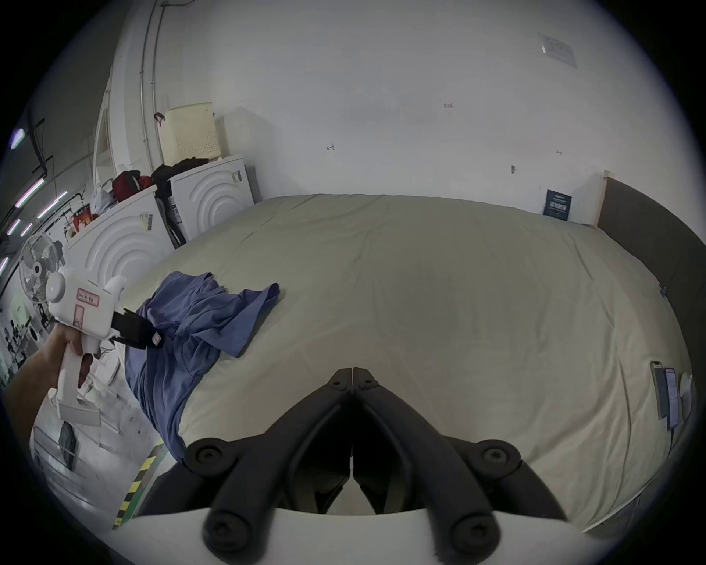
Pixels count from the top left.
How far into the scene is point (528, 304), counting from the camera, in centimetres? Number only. 29.6
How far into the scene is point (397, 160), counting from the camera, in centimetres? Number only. 94.8
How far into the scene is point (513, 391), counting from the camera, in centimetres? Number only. 19.1
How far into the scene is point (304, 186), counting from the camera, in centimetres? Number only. 123.2
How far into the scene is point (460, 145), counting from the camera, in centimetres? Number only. 78.2
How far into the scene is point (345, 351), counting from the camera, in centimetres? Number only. 28.3
